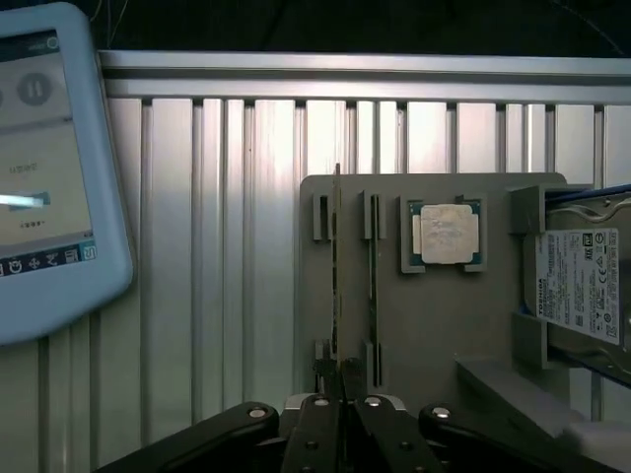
[request] How much is the width of the square silver processor?
Options: 0.3 inches | 1.0 inches | 0.5 inches | 1.9 inches
[reply] 1.9 inches
[request] Along the viewing direction, how far away is the square silver processor?
Options: 11.1 inches | 7.3 inches
[reply] 11.1 inches
